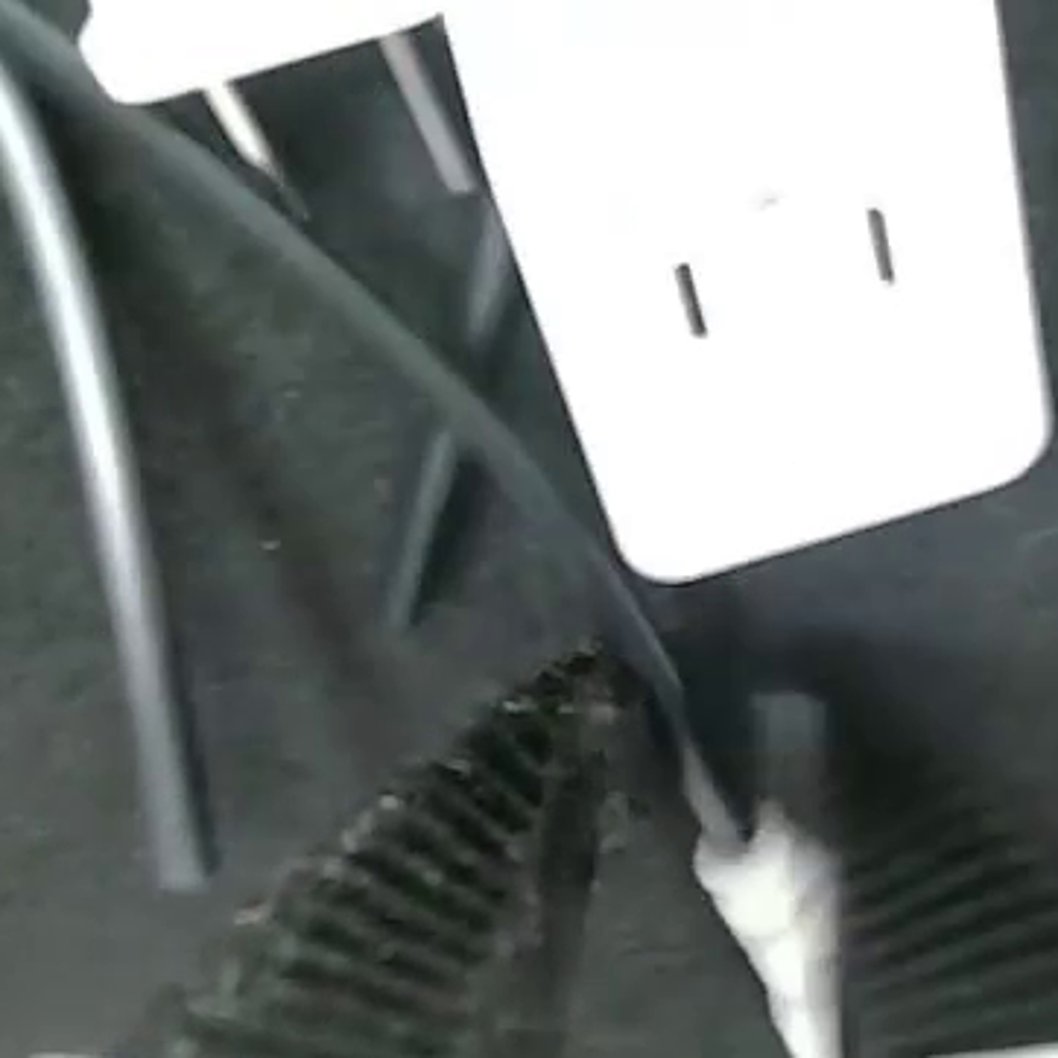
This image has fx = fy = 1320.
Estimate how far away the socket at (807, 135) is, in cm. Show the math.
Real size ~ 3.2 cm
Opposite edges: (503, 211), (1008, 86)
Apparent size = sqrt((1008 - 503)**2 + (211 - 86)**2) = 520 px
Depth = focal length * real size / apparent size = 1320 * 3.2 / 520 = 8.1 cm
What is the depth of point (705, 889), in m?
0.133
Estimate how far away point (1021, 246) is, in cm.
8.4
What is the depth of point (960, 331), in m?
0.087
